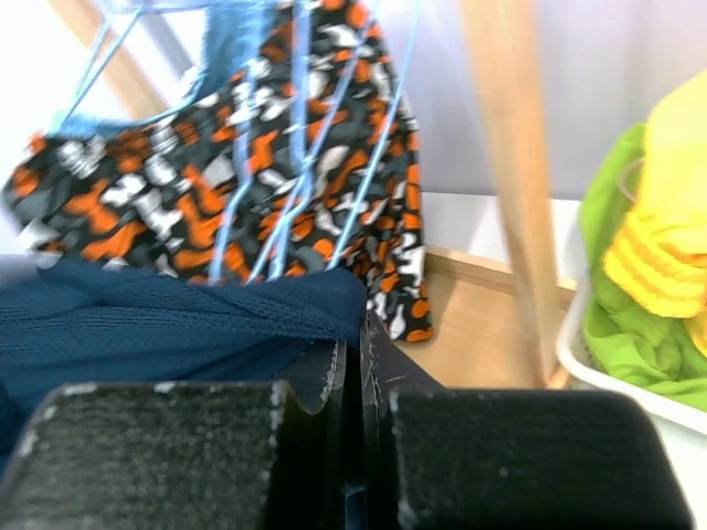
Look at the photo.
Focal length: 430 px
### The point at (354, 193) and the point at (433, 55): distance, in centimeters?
26.0 centimeters

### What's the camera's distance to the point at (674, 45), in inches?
18.1 inches

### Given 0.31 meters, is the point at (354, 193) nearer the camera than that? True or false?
false

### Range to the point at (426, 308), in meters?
0.587 meters

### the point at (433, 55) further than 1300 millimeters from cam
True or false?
false

